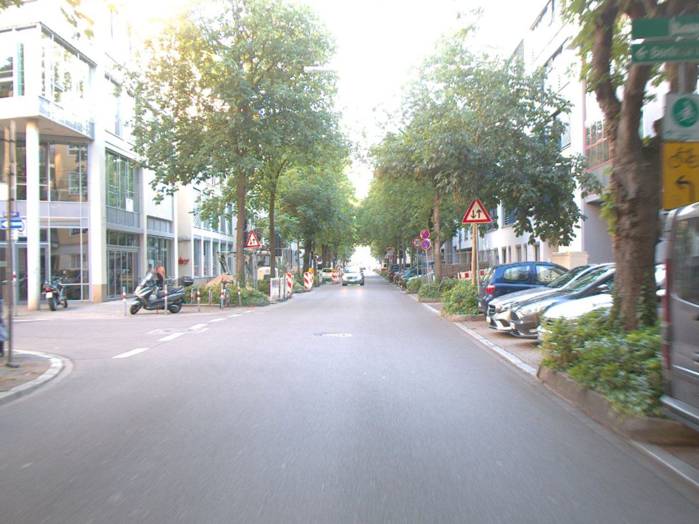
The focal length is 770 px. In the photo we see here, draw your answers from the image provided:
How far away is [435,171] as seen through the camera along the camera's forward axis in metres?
22.1

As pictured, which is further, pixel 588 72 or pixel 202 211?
pixel 202 211

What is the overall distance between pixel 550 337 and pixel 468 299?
1137cm

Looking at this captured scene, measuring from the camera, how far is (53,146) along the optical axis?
35.0 meters

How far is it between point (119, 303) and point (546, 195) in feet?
59.7

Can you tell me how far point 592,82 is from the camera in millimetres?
9503

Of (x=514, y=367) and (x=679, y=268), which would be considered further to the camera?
(x=514, y=367)

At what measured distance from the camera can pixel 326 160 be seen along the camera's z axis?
3923 centimetres

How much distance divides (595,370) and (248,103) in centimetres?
2288

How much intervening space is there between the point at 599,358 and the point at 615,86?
129 inches

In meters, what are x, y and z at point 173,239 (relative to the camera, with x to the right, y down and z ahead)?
(-10.33, -1.22, 45.92)

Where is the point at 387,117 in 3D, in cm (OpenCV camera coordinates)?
(177, -646, 3620)

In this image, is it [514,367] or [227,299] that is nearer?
[514,367]

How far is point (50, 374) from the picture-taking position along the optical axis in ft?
37.3

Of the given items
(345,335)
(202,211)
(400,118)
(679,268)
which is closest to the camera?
(679,268)

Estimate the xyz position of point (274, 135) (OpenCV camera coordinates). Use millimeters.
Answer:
(-2776, -4455, 28781)

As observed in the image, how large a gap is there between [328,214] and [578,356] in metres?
48.3

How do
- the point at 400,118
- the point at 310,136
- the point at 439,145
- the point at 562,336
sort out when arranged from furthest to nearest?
the point at 400,118, the point at 310,136, the point at 439,145, the point at 562,336

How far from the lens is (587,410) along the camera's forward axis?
8.25 metres

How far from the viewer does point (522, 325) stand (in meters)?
14.1

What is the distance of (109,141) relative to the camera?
3445cm

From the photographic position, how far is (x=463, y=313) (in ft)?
70.1

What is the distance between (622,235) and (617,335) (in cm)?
158
